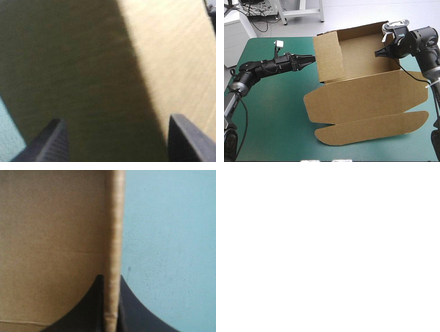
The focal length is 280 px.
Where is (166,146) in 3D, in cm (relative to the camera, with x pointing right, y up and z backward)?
(2.5, -2.8, -12.4)

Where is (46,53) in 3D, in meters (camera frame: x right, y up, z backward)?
(-0.028, 0.012, -0.130)

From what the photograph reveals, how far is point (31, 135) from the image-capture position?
153 mm

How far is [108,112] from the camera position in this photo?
0.420 ft

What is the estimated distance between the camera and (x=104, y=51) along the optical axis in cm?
11.7

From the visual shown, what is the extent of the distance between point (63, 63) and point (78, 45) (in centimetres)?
1.2

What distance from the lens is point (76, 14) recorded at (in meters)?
0.116

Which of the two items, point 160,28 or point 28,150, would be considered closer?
point 28,150

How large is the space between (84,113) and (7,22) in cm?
5.5

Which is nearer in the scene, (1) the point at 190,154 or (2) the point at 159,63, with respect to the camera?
(1) the point at 190,154

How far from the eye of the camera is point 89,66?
0.403 feet

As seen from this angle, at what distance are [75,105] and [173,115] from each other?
0.046 metres

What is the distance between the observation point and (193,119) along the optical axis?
153 millimetres

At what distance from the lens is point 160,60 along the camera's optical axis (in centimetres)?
12.9

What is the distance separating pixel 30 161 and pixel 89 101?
0.158 ft

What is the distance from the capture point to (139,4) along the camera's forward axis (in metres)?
0.119

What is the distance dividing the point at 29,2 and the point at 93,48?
3.5 centimetres

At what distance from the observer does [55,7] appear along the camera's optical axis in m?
0.119

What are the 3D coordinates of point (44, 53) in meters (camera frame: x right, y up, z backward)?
(-0.029, 0.013, -0.130)

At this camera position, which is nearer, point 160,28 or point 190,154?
point 190,154

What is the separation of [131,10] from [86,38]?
0.072 ft
